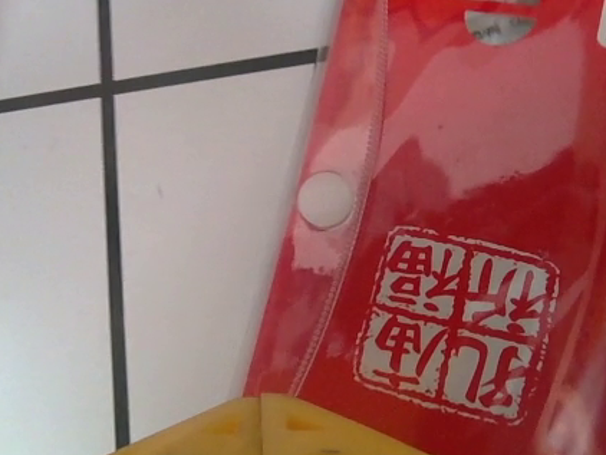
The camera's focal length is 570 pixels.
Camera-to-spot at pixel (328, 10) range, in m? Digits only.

0.145

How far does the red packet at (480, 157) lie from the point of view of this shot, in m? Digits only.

0.133

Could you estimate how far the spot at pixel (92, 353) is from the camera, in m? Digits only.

0.139

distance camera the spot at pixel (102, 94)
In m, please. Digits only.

0.148

